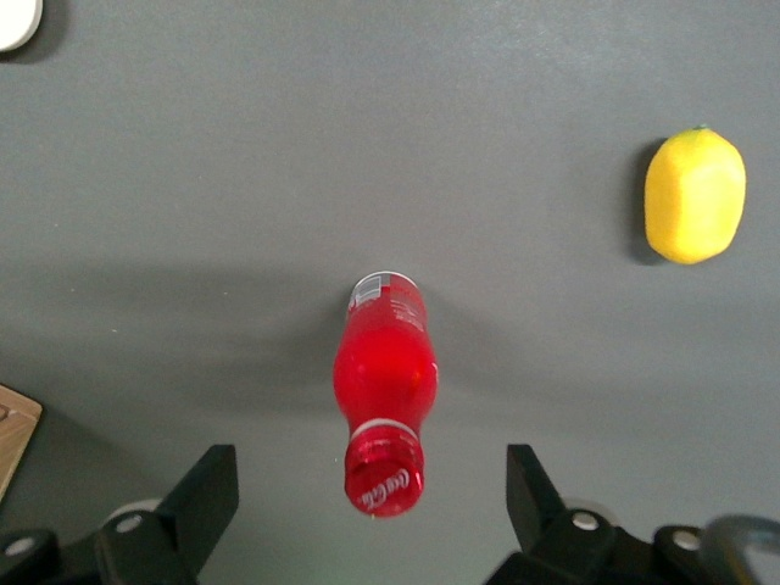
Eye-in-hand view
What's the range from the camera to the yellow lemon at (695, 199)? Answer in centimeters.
27.1 centimeters
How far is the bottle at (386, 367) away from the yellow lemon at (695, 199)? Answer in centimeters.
21.0 centimeters
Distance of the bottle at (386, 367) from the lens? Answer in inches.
8.0 inches
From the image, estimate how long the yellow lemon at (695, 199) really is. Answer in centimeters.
8.2 centimeters
